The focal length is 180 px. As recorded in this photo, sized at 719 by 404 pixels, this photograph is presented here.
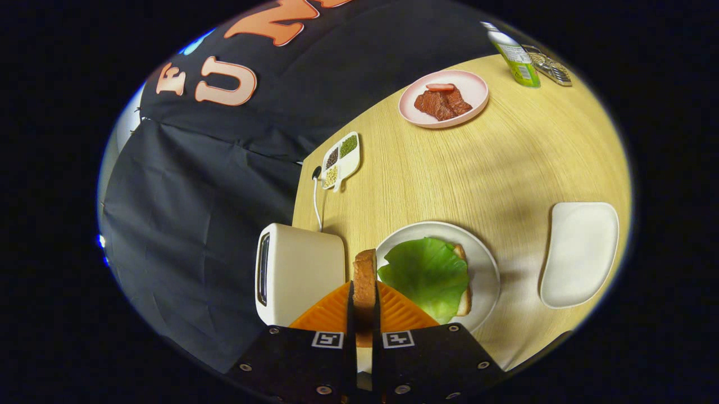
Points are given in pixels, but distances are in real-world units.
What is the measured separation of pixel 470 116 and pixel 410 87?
21.1 cm

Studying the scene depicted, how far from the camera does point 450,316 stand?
0.167 m

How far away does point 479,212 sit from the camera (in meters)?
0.206

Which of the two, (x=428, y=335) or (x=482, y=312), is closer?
(x=428, y=335)

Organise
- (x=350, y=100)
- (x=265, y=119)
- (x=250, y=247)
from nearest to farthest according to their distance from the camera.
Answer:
(x=350, y=100)
(x=265, y=119)
(x=250, y=247)

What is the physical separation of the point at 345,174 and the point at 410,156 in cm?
17.3

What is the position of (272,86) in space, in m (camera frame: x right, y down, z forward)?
(-0.332, -0.509, 0.457)

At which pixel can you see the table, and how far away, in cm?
[449, 168], 25.9 cm

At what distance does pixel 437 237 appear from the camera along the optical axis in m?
0.225

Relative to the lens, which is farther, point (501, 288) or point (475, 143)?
point (475, 143)

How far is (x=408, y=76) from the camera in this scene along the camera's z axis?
0.400 meters

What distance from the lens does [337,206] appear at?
451 mm

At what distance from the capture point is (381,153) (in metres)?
0.393

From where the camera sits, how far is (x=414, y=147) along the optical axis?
32.4 cm

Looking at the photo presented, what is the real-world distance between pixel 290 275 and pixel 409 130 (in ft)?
1.276

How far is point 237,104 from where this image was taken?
52.7cm

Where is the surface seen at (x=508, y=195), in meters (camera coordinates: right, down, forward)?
(0.181, -0.020, 0.181)

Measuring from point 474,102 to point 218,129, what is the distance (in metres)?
1.088
